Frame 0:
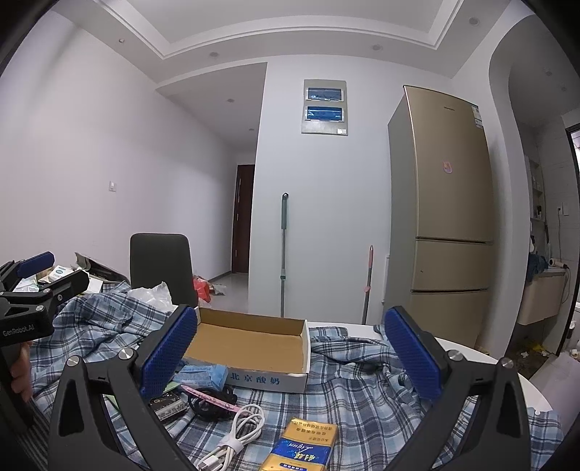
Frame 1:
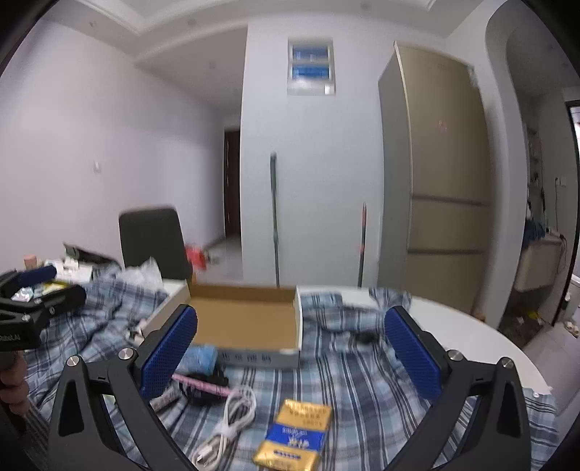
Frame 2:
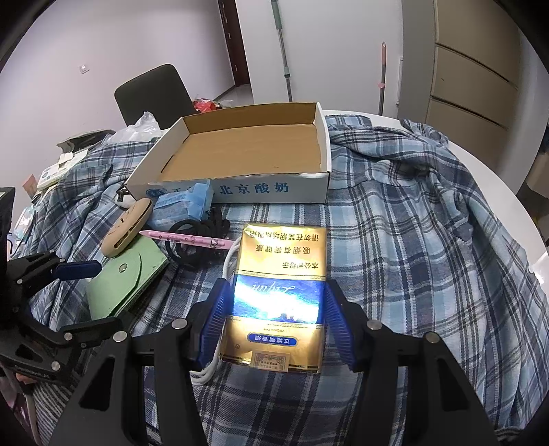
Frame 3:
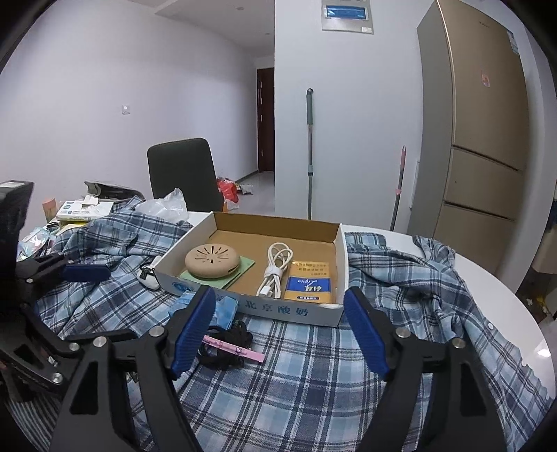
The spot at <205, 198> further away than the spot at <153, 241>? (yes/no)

Yes

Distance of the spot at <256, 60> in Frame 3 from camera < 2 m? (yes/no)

No

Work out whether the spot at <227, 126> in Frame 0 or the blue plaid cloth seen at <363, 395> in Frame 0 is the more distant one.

It's the spot at <227, 126> in Frame 0.

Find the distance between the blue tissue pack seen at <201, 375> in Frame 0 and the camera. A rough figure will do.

0.2 m, roughly.

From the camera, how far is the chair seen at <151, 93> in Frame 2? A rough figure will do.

Looks like 0.7 m.

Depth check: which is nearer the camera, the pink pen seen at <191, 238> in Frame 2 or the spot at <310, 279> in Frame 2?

Should be the spot at <310, 279> in Frame 2.

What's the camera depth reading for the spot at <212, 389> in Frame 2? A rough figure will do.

I'd estimate 0.1 m.

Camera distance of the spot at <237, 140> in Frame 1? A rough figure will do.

3.9 m from the camera.

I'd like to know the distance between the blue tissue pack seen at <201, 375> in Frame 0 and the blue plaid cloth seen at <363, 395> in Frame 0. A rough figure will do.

roughly 0.2 m

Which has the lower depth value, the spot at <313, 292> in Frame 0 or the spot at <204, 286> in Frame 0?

That would be the spot at <313, 292> in Frame 0.

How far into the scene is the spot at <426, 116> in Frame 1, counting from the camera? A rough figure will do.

About 0.8 m.

